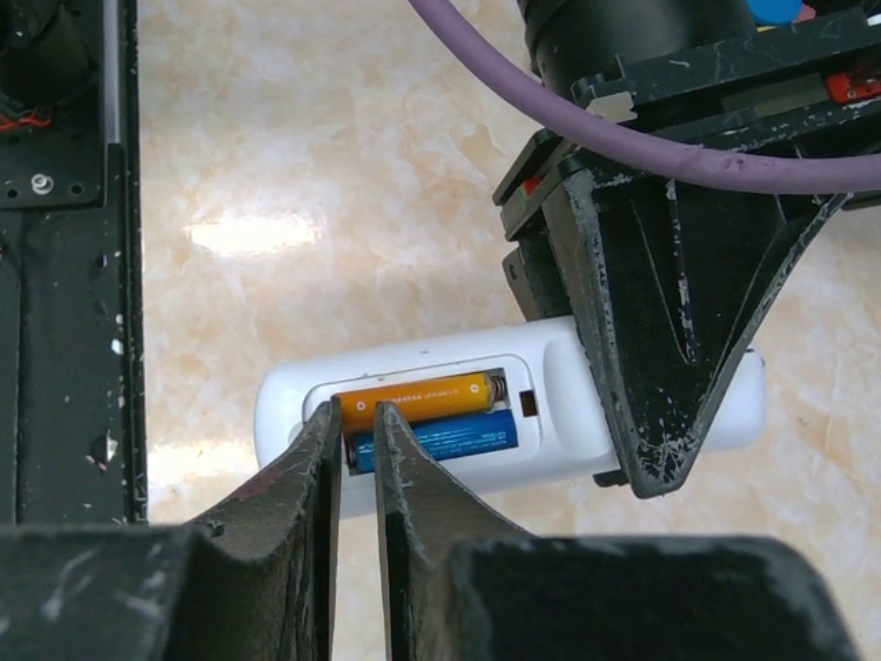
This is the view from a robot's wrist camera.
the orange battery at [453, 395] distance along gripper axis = 0.6 cm
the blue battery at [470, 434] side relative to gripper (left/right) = Right
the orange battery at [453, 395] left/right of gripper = Right
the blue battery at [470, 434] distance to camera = 15.4 cm
